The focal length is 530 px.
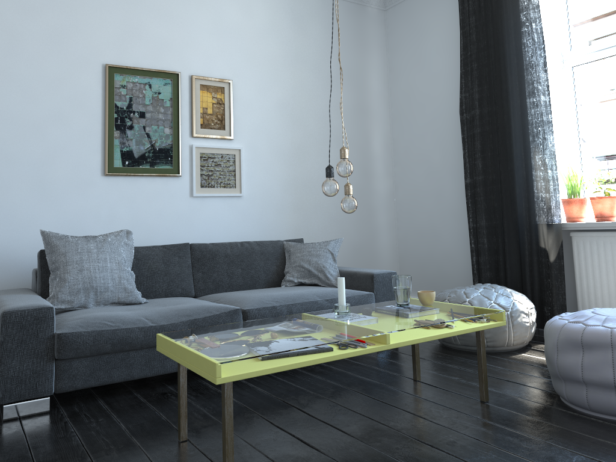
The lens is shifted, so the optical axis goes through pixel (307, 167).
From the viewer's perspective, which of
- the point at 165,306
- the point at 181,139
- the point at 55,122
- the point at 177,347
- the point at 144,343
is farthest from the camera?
the point at 181,139

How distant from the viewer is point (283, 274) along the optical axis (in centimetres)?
395

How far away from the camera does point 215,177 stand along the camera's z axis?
4.22 meters

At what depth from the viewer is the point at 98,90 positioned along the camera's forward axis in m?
3.81

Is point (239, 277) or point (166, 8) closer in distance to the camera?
point (239, 277)

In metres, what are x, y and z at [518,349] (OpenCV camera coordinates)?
(1.31, 1.13, 3.30)

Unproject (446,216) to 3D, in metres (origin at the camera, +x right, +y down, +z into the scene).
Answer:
(1.22, 0.43, 4.68)

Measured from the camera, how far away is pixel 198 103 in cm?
420

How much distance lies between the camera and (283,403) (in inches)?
96.1

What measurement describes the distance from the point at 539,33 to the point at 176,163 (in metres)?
2.85

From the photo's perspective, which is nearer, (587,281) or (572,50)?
(587,281)

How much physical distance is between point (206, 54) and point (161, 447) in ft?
10.0

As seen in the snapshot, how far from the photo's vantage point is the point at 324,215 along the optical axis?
15.6 feet

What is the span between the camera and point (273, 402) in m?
2.46

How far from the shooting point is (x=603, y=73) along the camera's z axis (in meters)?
4.04

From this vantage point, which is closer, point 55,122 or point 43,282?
point 43,282

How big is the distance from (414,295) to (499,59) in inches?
89.3

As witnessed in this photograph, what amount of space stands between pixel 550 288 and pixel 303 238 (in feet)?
6.48

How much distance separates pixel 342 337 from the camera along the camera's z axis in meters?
8.78

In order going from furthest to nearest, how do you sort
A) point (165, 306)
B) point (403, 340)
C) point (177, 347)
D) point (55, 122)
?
point (55, 122) > point (165, 306) > point (403, 340) > point (177, 347)

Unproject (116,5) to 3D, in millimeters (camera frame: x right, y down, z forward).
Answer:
(-1427, -1212, 3945)

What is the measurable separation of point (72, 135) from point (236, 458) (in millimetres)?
2592

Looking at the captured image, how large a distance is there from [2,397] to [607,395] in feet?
8.35
